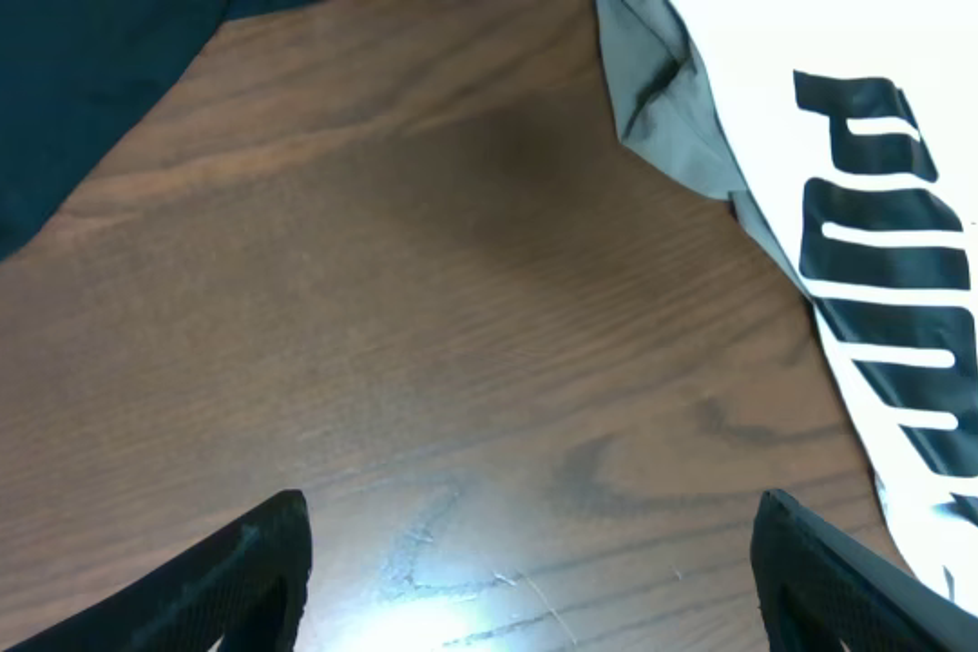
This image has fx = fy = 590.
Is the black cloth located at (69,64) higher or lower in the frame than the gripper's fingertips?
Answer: higher
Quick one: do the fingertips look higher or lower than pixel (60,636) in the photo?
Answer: higher
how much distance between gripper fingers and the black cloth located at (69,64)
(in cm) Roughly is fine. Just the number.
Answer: 36
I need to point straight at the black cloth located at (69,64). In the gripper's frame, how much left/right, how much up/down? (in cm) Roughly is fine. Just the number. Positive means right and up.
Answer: (-24, 7)
